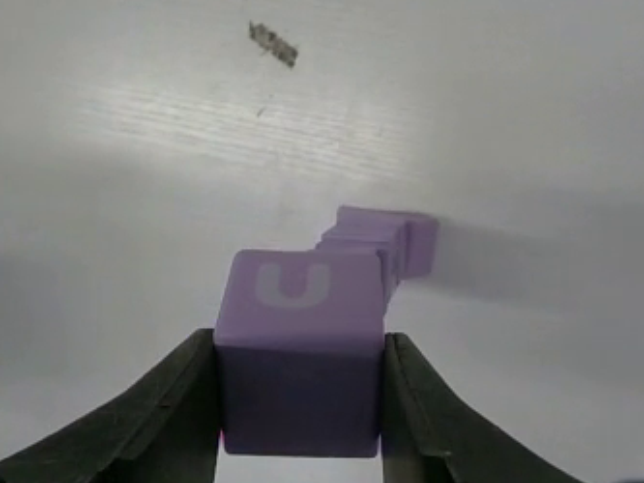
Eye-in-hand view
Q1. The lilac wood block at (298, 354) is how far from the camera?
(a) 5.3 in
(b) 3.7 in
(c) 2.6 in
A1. (a) 5.3 in

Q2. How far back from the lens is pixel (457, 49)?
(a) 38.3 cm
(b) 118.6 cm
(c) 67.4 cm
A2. (a) 38.3 cm

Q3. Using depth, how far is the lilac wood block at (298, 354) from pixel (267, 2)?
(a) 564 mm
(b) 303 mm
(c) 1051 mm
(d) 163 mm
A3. (b) 303 mm

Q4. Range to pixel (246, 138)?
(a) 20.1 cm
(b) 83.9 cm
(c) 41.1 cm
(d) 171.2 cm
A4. (c) 41.1 cm

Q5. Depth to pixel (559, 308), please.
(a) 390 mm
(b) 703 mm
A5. (a) 390 mm

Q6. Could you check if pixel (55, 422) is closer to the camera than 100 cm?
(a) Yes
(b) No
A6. (a) Yes

